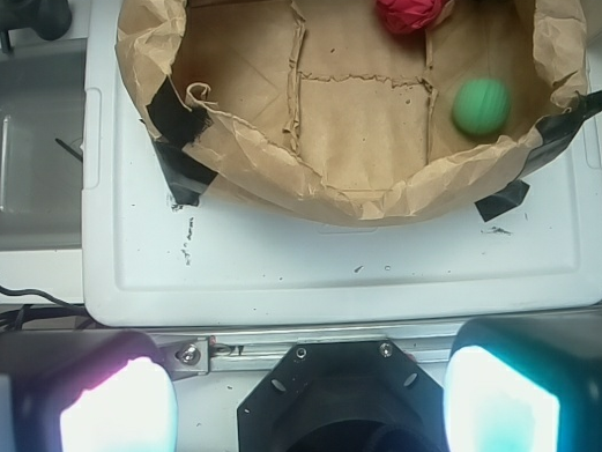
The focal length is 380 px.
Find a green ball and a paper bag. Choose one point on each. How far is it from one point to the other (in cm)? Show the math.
Green ball: pixel (482, 106), depth ~ 28.4 cm
Paper bag: pixel (289, 173), depth ~ 18.5 cm
Offset in the image plane ~ 15.9 cm
Depth offset = 28.4 - 18.5 = 9.9 cm
Total distance = sqrt(offset in the image plane**2 + depth offset**2) = sqrt(15.9**2 + 9.9**2) = 18.7 cm
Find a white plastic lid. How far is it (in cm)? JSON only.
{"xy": [347, 266], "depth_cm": 29.8}
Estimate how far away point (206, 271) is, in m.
0.301
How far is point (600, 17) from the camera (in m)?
0.268
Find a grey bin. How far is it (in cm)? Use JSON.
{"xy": [12, 156], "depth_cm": 33.0}
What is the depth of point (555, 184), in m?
0.301
